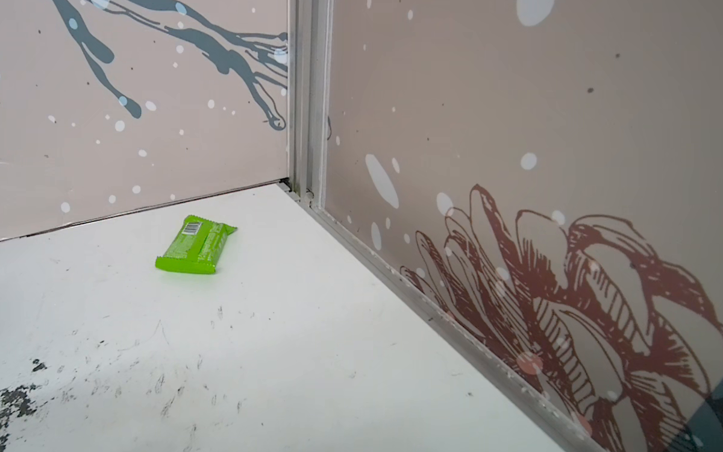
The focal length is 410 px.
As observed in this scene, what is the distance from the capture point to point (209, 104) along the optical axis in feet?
1.515

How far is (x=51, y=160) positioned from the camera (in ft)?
1.244

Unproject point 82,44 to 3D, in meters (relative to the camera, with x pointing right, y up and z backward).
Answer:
(-0.273, 0.168, -0.367)

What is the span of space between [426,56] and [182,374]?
0.289 metres

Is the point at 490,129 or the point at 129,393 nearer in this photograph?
the point at 129,393

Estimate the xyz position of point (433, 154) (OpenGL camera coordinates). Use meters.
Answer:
(0.055, 0.054, -0.368)

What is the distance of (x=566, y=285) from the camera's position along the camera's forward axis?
297 mm

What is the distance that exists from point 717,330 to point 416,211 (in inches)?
8.49

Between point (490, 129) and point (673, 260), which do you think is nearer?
point (673, 260)

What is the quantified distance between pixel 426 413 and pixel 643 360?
0.125 meters

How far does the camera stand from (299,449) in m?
0.216

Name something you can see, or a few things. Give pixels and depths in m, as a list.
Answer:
- green wrapper (196,245): 0.344 m

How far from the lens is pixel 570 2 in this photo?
10.09 inches

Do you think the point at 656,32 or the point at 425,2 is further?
the point at 425,2

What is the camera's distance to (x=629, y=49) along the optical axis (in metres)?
0.238

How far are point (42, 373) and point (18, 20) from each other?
305 millimetres

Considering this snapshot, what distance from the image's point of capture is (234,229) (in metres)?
0.397

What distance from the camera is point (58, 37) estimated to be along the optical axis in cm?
35.3
